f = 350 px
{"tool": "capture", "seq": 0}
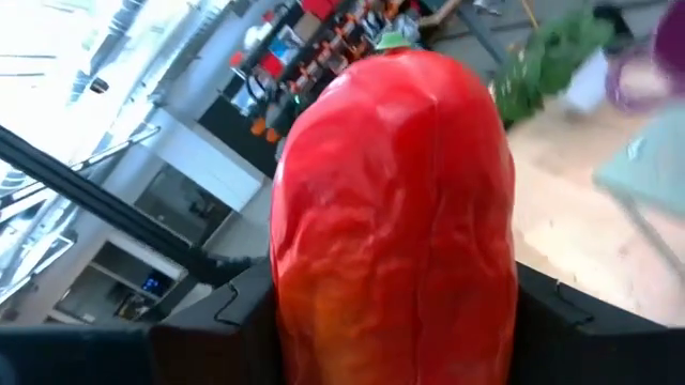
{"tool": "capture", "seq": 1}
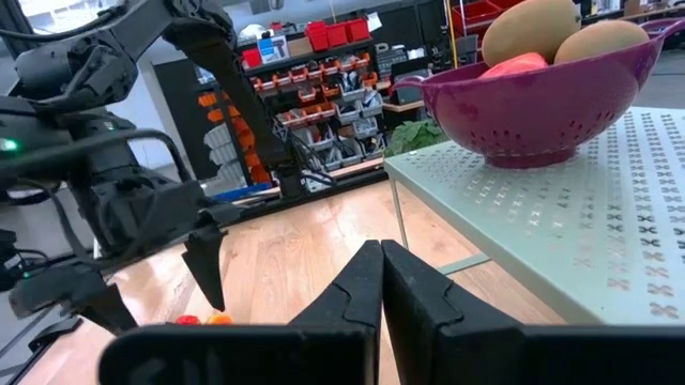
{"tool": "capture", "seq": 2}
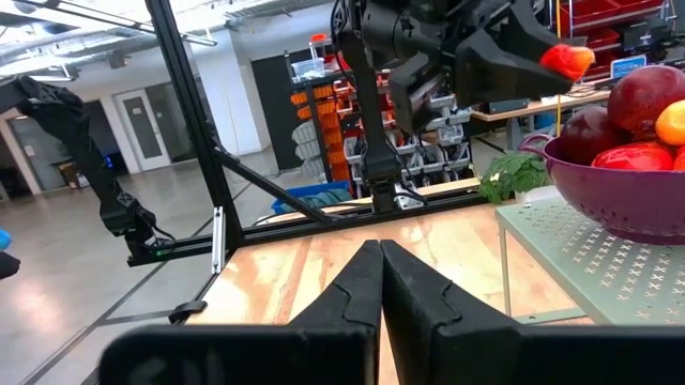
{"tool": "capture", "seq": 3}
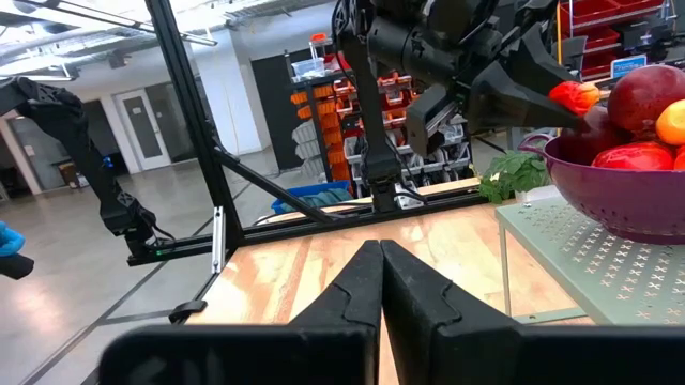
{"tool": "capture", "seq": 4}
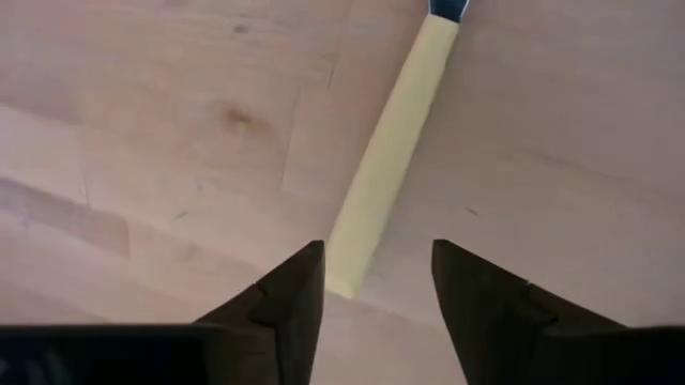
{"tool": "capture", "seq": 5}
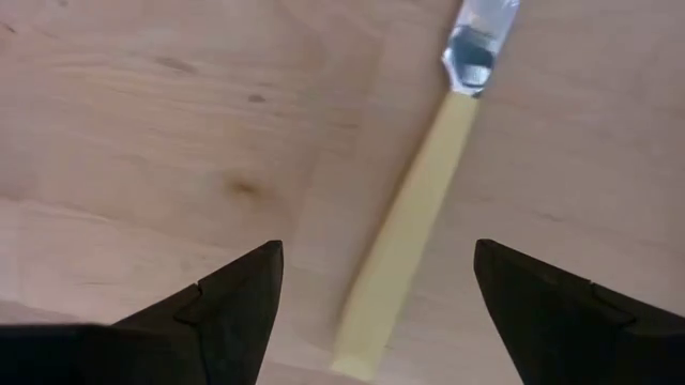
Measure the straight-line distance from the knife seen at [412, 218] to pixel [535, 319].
0.06m
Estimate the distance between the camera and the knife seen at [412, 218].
0.13m
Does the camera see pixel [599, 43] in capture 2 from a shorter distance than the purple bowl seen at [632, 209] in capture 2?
no
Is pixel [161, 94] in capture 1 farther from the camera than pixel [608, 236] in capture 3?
yes
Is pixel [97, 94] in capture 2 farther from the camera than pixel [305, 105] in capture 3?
yes
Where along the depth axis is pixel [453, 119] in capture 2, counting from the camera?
2.24m
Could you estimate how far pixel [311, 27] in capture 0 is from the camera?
1.99m
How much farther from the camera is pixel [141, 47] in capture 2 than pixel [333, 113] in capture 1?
2.31m
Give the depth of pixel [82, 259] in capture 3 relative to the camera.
3.52m
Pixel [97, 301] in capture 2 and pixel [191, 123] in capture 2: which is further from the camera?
pixel [97, 301] in capture 2
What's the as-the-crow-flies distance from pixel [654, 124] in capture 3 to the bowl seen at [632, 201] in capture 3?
0.06m
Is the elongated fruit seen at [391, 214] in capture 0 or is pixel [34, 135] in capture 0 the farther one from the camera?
pixel [34, 135] in capture 0
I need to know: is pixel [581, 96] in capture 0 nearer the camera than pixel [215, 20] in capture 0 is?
yes
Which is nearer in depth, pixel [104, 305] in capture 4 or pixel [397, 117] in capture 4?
pixel [397, 117] in capture 4
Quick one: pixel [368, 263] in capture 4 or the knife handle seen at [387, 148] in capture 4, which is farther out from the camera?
pixel [368, 263] in capture 4
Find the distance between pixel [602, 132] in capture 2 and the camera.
0.28m
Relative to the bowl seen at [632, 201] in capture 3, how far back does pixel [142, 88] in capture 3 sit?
4.50m
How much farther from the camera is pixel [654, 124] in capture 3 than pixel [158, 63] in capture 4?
0.11m
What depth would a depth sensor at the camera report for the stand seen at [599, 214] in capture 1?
0.17m
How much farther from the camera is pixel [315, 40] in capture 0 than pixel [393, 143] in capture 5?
1.91m
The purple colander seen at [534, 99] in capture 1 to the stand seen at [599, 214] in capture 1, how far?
0.07m
